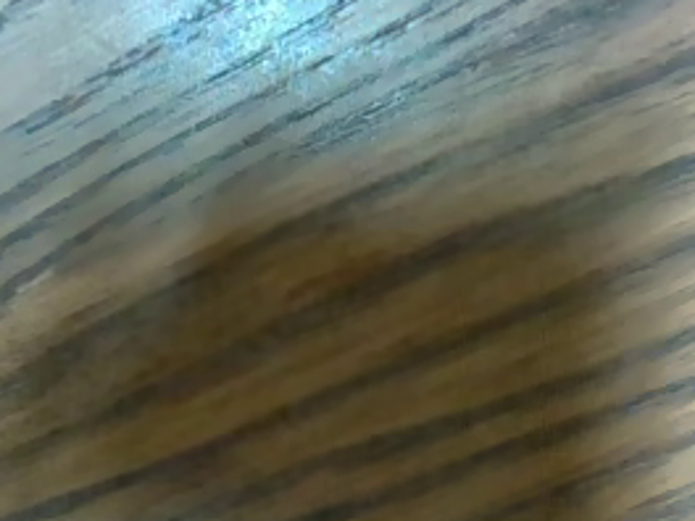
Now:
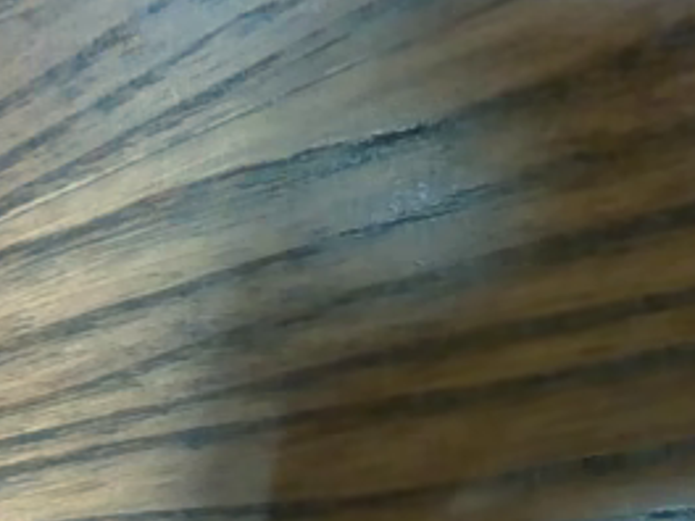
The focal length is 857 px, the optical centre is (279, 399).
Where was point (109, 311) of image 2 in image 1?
out of view
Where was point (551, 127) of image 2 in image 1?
out of view
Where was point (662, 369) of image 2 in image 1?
out of view
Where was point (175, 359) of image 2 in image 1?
out of view
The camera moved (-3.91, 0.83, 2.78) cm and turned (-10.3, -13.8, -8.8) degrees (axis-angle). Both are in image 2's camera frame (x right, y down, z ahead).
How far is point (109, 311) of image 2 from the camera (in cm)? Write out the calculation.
In image 1: out of view, so can't triangulate
Depth by eye ≈ 9.6 cm
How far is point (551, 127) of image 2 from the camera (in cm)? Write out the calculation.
In image 1: out of view, so can't triangulate
Depth by eye ≈ 7.5 cm
